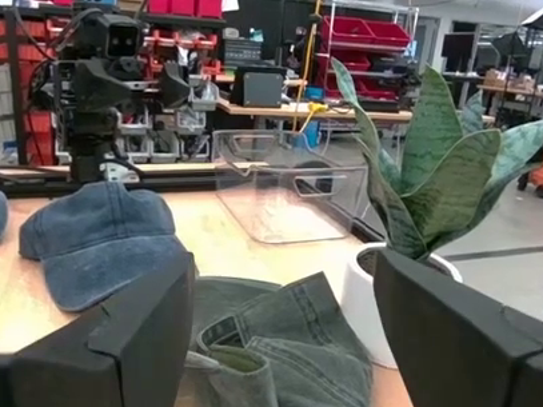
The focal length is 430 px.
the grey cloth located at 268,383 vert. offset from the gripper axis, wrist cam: down 116 mm
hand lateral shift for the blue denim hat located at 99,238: left 156 mm
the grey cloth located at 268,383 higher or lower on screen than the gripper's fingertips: lower
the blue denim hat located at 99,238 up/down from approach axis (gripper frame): down 143 mm
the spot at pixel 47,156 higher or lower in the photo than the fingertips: higher
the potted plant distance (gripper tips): 224 mm
